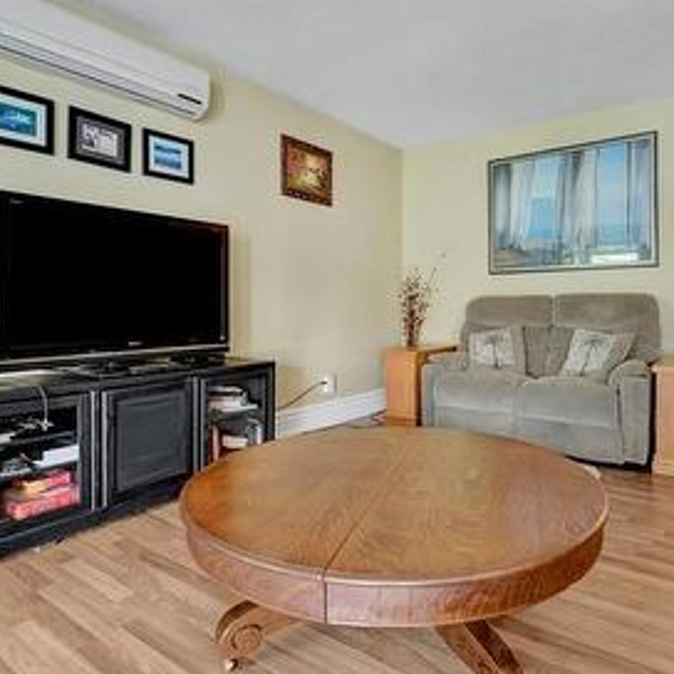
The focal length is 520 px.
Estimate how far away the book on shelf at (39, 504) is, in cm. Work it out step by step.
Endpoints: (0, 506), (80, 499)
Actual span ≈ 28.8 cm
Span in pixels = √((80 - 0)² + (506 - 499)²) = 80 px
Distance = focal length × actual span / span in pixels = 520 × 28.8 / 80 = 187.2 cm
